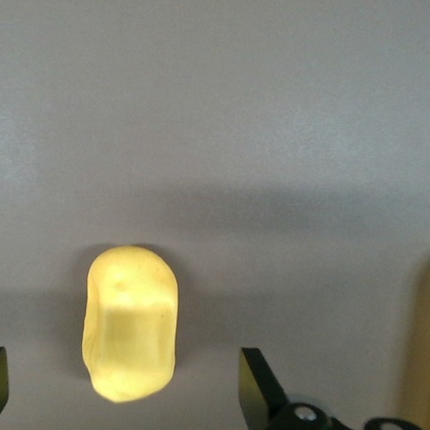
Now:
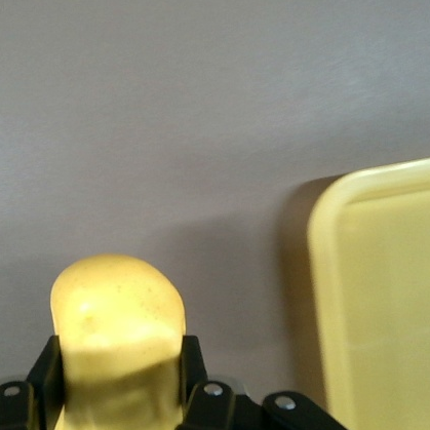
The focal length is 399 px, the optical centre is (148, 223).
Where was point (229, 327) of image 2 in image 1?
[368, 364]
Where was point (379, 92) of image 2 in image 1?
out of view
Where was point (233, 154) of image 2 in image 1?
[418, 203]
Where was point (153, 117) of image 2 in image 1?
[357, 149]
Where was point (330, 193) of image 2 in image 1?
out of view
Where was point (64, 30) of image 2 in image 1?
[301, 42]
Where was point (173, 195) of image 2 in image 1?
[354, 227]
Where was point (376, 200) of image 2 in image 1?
out of view
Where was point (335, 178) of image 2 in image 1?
out of view
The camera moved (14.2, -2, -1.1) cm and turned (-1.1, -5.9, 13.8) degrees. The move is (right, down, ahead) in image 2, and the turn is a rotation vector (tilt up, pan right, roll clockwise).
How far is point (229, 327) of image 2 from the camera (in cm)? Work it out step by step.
In image 1: (368, 364)
Lens distortion: small
Corrected for the turn = (368, 364) rotated by (1.1, 5.9, -13.8) degrees = (452, 300)
Disparity in x = 452 - 229 = 223 px
Pixels from centre = 452 - 148 = 304 px
Depth = (focal length × move right - pixels from centre × move ahead) / disparity = (399 × 14.2 - 304 × (-1.1)) / 223 = (5665.8 - (-334.4)) / 223 = 6000.2 / 223 = 26.9 cm
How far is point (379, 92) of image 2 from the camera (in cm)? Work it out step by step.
In image 1: out of view, so can't triangulate
Depth by eye ≈ 24.7 cm
